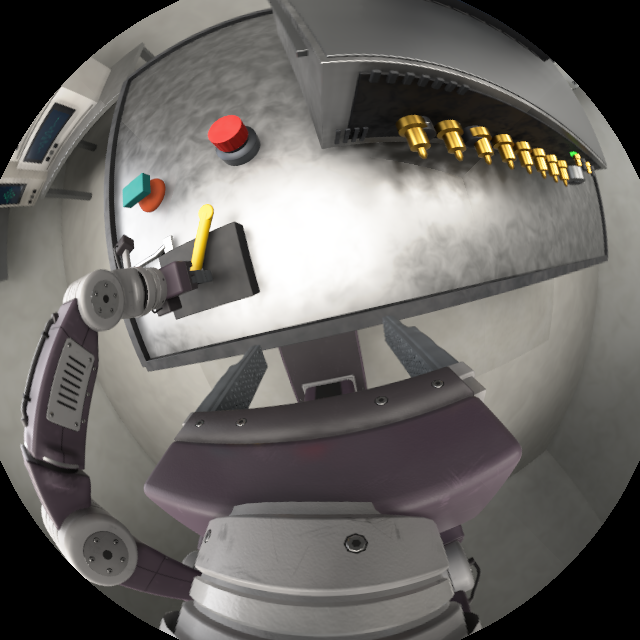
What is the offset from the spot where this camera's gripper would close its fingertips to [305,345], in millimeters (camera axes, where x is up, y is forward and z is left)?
(-101, 817, 72)

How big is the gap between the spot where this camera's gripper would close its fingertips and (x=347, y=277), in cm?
29.0

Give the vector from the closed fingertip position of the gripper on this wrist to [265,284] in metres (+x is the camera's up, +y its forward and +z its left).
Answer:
(0.100, 0.267, 0.123)

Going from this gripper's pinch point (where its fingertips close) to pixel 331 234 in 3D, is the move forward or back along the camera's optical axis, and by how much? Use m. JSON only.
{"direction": "forward", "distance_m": 0.235}

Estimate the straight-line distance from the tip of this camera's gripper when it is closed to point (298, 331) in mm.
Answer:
274

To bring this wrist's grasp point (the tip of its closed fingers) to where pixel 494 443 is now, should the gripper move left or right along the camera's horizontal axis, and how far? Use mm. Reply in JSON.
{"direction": "right", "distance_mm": 39}

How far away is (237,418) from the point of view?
0.070m

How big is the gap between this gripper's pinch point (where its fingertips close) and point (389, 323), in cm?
6.1

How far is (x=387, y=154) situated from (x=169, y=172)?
558 millimetres

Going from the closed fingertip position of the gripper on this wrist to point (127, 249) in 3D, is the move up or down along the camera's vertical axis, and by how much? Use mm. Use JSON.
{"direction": "up", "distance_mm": 122}

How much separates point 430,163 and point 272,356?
124.5 cm

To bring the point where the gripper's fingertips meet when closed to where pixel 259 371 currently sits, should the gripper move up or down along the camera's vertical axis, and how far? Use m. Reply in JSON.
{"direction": "down", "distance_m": 0.023}

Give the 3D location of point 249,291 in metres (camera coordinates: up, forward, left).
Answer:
(0.057, 0.405, 0.142)

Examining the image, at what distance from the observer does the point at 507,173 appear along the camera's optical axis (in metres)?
0.338

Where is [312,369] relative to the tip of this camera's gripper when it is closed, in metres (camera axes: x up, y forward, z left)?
(-0.228, 0.853, 0.040)

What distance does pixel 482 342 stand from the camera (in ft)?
4.116

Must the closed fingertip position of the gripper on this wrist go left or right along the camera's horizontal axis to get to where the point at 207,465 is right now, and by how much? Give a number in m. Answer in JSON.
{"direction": "left", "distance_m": 0.036}

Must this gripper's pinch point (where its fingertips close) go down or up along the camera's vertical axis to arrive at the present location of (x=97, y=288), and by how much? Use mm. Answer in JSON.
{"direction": "up", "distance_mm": 51}

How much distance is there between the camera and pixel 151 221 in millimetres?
399

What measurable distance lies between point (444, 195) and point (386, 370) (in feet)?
3.709
